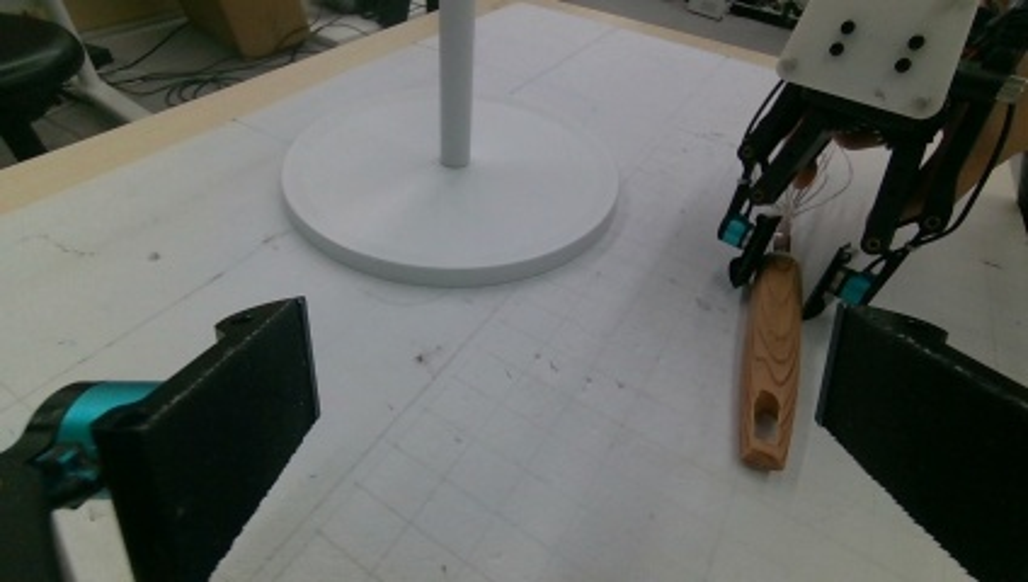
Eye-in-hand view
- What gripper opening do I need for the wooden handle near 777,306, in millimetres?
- Around 23 millimetres across.
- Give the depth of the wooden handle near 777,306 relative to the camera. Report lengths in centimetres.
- The camera is 24.8 centimetres from the wooden handle near 777,306.
